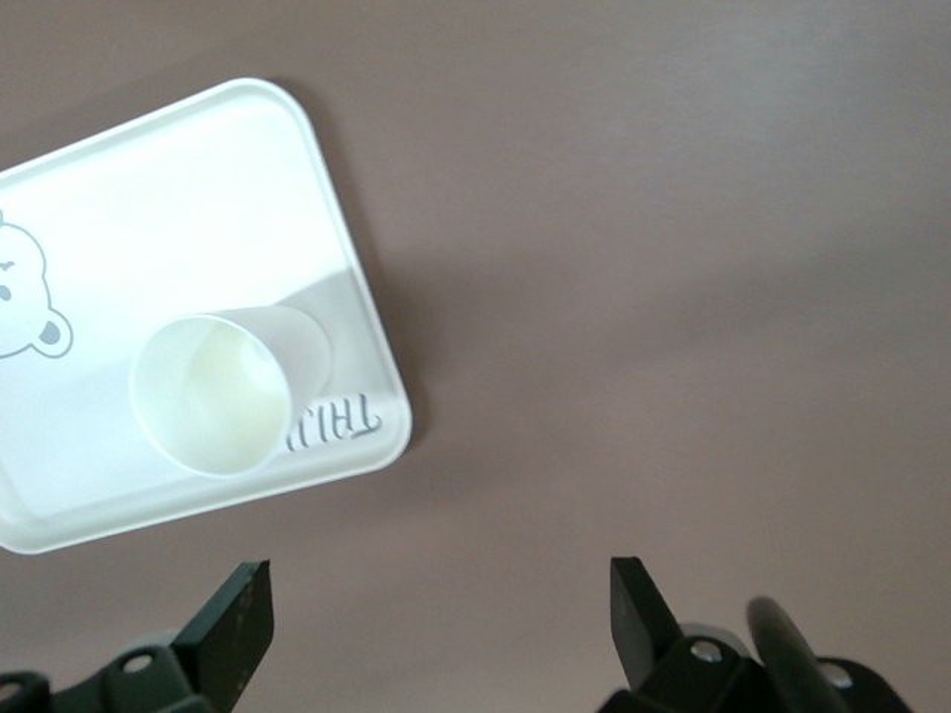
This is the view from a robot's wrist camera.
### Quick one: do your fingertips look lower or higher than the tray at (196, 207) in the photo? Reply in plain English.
In the photo, the fingertips appear lower than the tray at (196, 207).

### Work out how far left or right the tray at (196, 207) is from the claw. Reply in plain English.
14.4cm left, more or less.

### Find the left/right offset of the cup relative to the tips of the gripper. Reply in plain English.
It's 13.9cm left.

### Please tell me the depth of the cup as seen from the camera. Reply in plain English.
About 34.1cm from the camera.

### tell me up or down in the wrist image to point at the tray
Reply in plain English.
The gripper should go up.

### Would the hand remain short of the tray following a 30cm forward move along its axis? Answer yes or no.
no

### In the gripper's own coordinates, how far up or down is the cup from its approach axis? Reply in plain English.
Go 2.5cm up.

